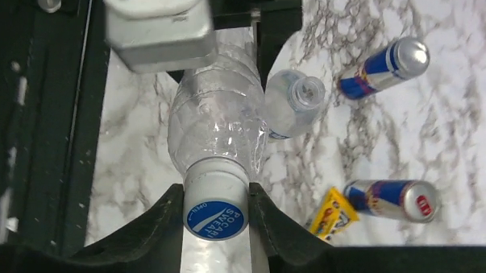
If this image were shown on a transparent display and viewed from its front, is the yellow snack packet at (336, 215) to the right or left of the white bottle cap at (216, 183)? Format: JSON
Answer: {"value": "right"}
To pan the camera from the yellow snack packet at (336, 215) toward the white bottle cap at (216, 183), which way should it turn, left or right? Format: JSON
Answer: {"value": "left"}
